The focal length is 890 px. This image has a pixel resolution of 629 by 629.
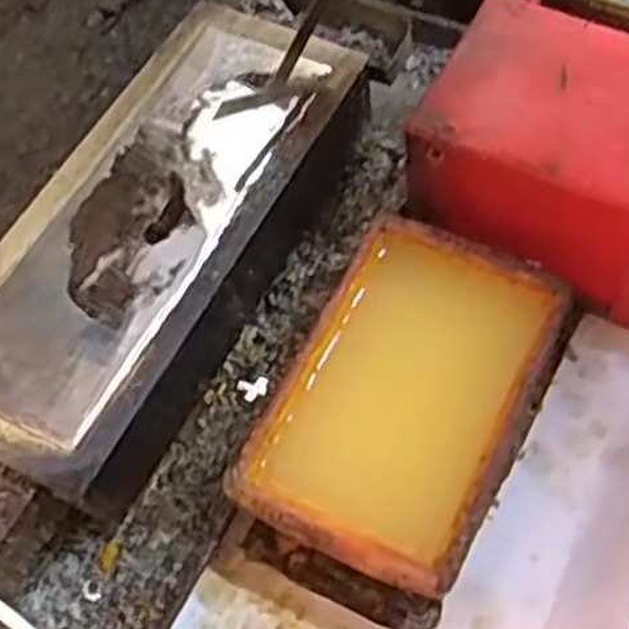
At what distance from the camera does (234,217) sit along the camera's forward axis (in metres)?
0.55

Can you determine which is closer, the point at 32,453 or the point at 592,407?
the point at 32,453

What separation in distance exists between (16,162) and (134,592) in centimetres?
34.1

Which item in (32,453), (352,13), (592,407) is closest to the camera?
(32,453)

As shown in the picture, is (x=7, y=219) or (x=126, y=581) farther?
(x=7, y=219)

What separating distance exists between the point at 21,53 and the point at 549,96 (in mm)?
455

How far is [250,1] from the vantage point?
0.64 metres

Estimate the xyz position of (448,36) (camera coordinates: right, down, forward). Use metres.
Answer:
(0.108, -0.224, 0.697)

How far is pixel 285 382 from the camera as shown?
521 mm

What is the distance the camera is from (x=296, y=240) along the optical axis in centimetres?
63.1

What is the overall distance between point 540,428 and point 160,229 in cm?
26.7

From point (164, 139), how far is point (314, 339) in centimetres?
17.2

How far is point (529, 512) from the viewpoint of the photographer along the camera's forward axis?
1.750 feet

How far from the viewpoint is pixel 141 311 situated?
0.53m

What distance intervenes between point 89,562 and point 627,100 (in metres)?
0.42

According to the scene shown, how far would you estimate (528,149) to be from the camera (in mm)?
514

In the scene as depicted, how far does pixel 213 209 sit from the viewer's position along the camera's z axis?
1.830 feet

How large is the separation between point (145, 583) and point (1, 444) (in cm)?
11.7

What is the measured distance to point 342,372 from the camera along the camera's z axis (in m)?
0.52

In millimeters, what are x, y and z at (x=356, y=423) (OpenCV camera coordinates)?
(24, 61, 507)

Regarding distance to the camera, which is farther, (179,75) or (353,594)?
(179,75)

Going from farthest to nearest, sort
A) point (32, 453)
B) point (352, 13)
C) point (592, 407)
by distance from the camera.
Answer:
point (352, 13)
point (592, 407)
point (32, 453)

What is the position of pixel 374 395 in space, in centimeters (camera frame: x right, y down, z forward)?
(3.5, 4.6, 51.3)
